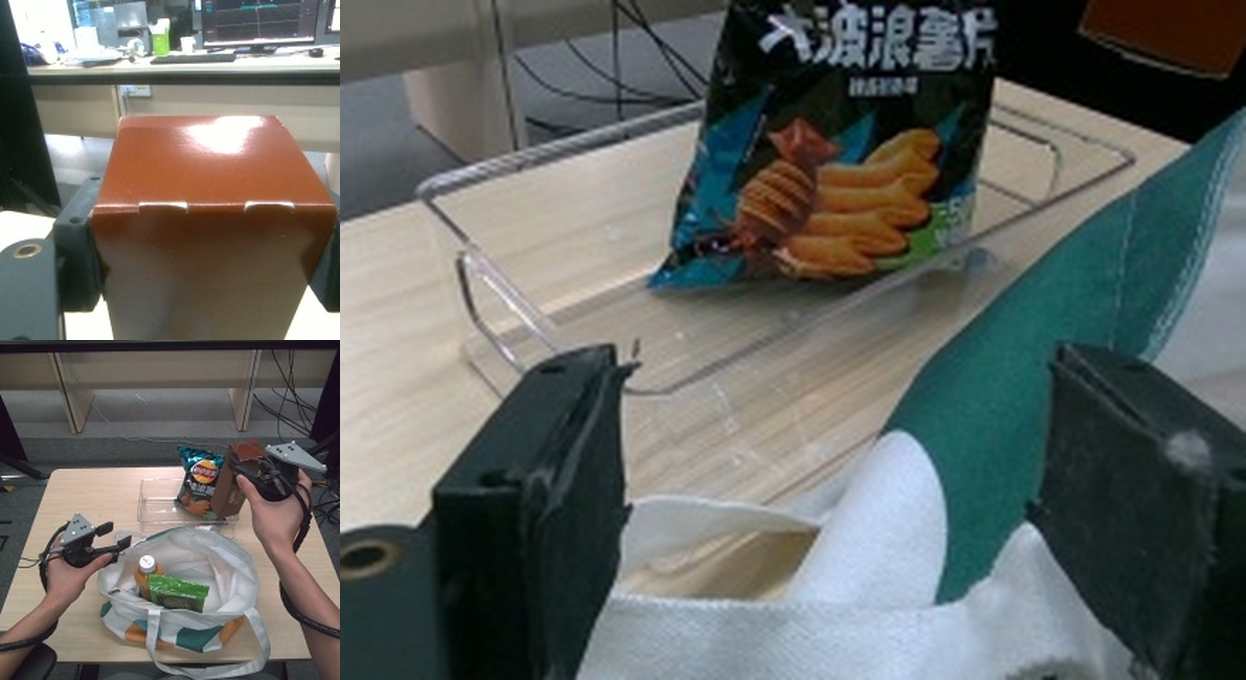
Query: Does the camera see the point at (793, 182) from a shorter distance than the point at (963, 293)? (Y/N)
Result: Y
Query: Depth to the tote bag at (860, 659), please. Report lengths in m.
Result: 0.117 m
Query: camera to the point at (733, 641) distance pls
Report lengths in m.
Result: 0.105 m
